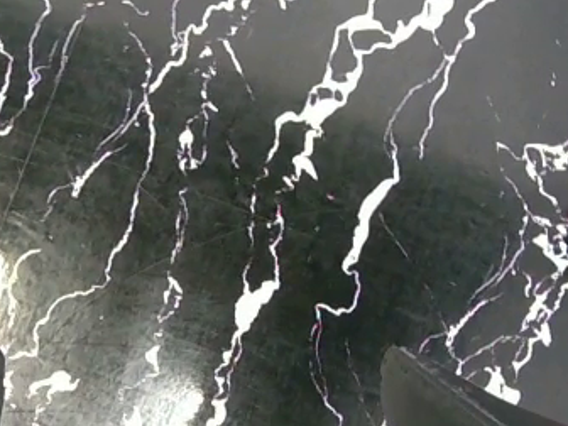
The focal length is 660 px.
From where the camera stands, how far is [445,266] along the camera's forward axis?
1.052ft

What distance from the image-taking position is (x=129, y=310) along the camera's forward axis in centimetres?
30.7

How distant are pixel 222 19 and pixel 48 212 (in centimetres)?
12.4

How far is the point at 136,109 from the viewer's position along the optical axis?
1.039 feet

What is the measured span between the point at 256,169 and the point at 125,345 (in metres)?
0.104

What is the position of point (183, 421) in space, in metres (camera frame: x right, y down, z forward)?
(-0.048, 0.099, 0.305)

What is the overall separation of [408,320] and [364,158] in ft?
0.259

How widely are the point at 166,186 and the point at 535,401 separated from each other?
0.200 meters

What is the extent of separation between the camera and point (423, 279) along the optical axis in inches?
12.57

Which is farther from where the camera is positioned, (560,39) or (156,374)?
(560,39)

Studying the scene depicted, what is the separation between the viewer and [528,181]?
0.327m

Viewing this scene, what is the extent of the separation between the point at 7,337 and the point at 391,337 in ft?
0.602

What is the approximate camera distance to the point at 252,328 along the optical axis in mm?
311

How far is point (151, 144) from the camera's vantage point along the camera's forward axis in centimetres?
31.6

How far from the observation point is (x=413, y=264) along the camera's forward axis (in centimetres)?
32.0

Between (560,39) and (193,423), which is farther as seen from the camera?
(560,39)

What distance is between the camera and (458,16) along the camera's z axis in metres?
0.332

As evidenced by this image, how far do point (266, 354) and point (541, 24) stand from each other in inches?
7.90

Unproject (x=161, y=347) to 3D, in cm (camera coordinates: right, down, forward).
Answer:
(-5.8, 6.4, 30.7)

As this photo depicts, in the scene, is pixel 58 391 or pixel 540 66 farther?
pixel 540 66

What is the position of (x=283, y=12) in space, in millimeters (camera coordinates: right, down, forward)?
(-2, -94, 326)
